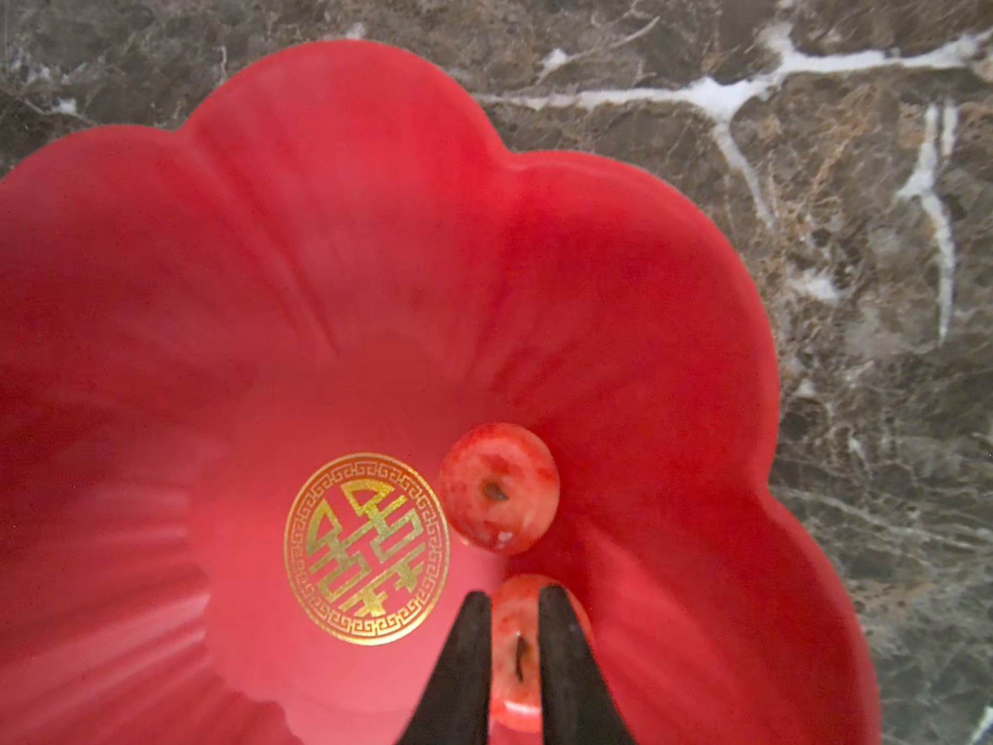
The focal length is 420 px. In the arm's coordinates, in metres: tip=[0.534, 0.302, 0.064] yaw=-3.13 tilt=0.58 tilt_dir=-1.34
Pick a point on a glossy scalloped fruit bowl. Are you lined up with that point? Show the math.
Glossy scalloped fruit bowl: pixel (305, 227)
Spot straight below the gripper: (528, 574)
Offset right in the image: about -0.070 m
Offset up in the image: about 0.096 m
Image right, in the arm's axes = (cos(yaw), sin(yaw)) = (cos(-3.13), sin(-3.13)) = (-1.000, -0.012)
Image up, in the arm's axes = (-sin(yaw), cos(yaw)) = (0.012, -1.000)
Move = offset right * image right + offset up * image up = -0.070 * (-1.000, -0.012) + 0.096 * (0.012, -1.000) = (0.071, -0.095) m
New position = tip + move = (0.534, 0.302) + (0.071, -0.095) = (0.605, 0.207) m
Distance to move = sqrt(0.071^2 + (-0.095)^2) = 0.119 m
Lined up (within 0.02 m)? 0.119 >= 0.02, so no
